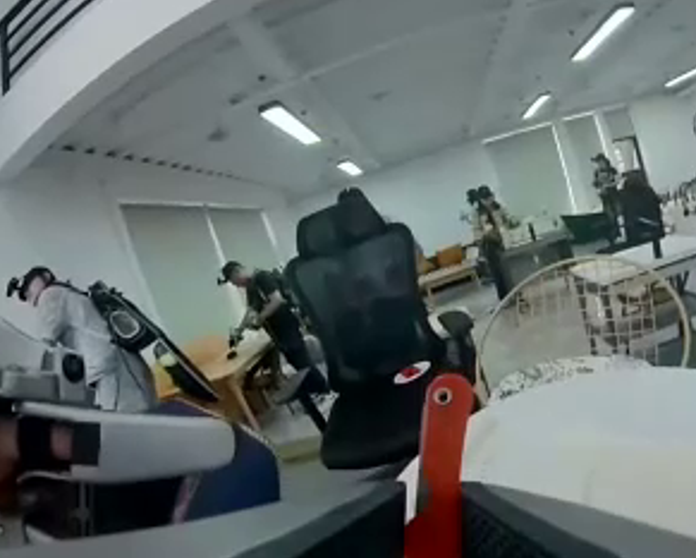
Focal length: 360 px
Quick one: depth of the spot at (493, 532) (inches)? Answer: 2.9in
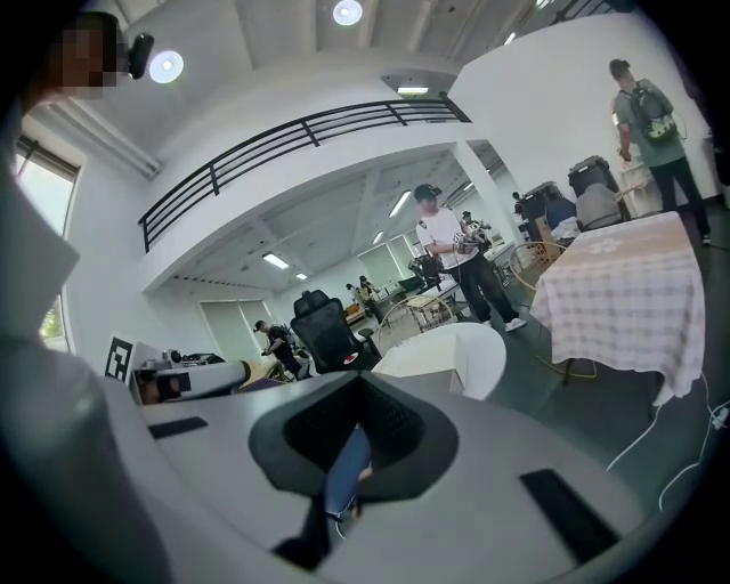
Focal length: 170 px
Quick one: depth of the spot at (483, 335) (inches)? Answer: 19.3in
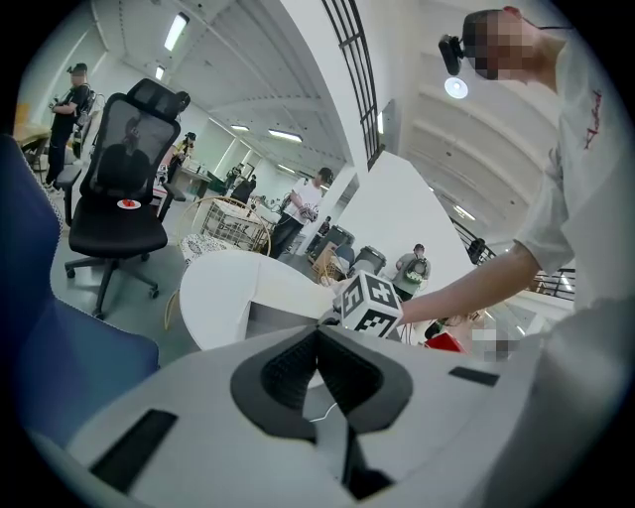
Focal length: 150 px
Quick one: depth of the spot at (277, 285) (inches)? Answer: 13.3in
